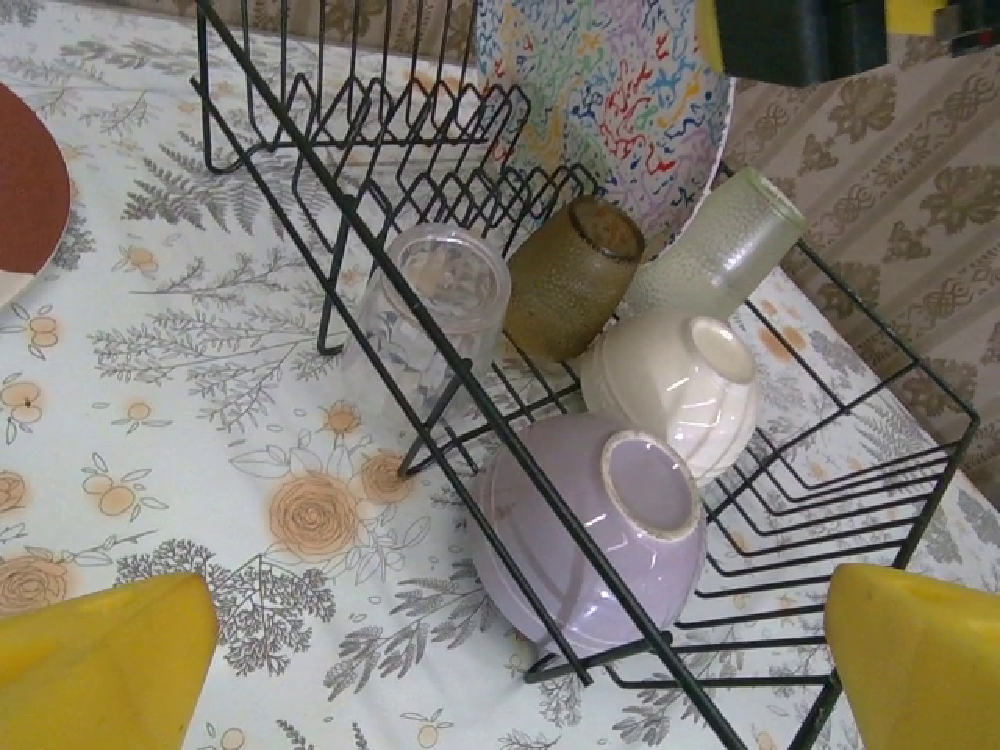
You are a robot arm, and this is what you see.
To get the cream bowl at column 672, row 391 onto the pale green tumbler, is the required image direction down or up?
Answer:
up
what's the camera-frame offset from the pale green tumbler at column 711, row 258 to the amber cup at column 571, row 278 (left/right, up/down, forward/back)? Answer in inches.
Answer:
left by 3.9 inches, then down by 1.0 inches, then back by 2.7 inches
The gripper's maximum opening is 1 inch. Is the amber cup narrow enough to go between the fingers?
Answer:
no
